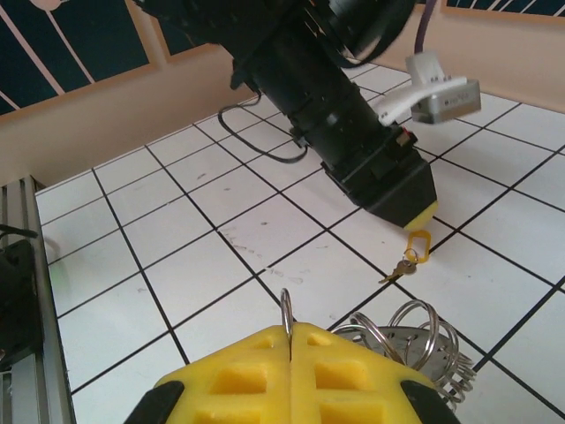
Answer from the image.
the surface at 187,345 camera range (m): 0.327
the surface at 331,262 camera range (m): 0.372
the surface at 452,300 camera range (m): 0.317
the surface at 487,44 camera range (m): 0.583
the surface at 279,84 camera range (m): 0.243
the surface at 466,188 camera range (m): 0.422
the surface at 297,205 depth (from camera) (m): 0.453
